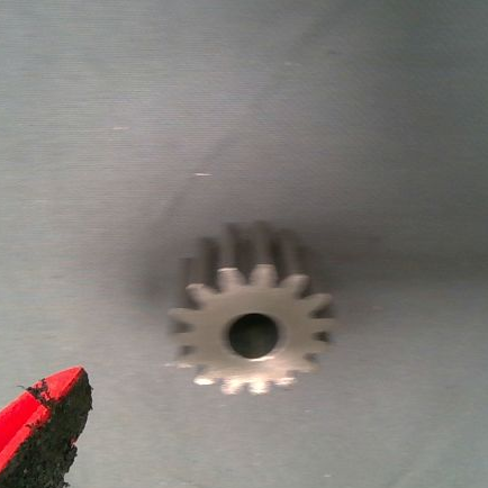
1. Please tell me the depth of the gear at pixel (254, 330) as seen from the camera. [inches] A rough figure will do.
Close to 5in.
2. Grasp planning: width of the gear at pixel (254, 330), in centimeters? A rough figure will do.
Close to 4cm.
